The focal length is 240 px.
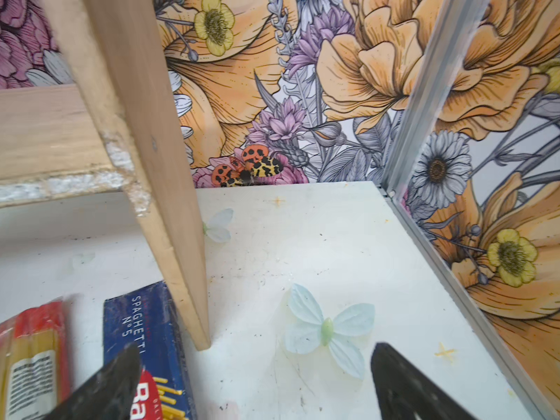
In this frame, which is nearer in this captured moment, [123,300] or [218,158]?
[123,300]

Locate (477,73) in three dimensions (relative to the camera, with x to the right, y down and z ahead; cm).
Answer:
(27.0, -17.5, 36.5)

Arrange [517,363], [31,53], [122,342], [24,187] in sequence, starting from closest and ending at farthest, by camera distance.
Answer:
[24,187] → [122,342] → [517,363] → [31,53]

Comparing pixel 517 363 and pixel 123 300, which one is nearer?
pixel 123 300

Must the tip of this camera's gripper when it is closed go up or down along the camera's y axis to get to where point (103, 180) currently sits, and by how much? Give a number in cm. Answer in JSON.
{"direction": "up", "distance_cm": 7.0}

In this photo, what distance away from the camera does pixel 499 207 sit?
1.090 ft

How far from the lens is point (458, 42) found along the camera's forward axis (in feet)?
1.24

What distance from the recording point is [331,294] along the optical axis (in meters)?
0.31

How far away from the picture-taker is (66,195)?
112 mm

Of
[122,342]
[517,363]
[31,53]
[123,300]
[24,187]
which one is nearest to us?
[24,187]

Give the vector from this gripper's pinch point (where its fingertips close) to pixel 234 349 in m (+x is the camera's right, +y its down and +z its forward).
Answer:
(-0.041, 0.091, 0.160)

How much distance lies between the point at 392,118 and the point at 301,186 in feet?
0.66

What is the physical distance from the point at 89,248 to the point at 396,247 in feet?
1.58

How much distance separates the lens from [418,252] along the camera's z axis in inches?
14.67

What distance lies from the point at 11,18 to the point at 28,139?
0.36 meters

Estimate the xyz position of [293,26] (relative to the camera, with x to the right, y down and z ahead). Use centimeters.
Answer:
(1.7, -25.4, 36.6)

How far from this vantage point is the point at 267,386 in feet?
0.75

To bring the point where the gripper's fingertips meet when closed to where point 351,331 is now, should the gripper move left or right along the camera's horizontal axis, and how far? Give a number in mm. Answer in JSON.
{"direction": "right", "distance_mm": 92}

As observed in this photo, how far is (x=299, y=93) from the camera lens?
0.42 m

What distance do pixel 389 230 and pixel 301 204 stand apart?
5.95 inches

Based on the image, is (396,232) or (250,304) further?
(396,232)

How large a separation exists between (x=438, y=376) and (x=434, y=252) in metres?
0.21

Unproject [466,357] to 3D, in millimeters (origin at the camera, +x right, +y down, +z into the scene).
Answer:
(198, 148, 265)

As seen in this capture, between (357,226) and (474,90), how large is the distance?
23.7cm

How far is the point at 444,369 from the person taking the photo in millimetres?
254

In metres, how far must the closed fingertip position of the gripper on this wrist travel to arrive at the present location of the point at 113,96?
0.12

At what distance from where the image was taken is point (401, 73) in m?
0.43
